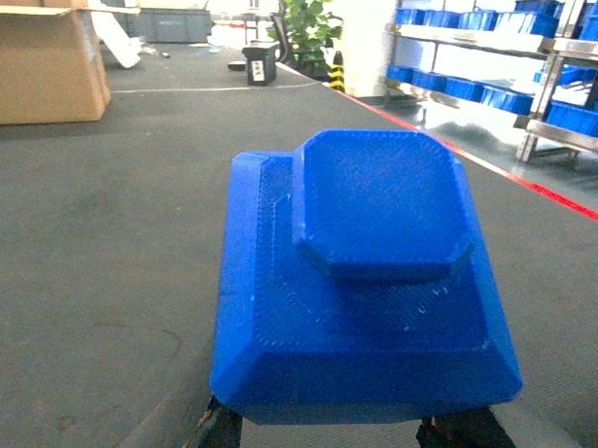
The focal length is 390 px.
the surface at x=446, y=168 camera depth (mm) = 68
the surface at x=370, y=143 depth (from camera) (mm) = 71
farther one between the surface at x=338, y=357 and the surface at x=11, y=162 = surface at x=11, y=162
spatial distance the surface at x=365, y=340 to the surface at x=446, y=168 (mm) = 33
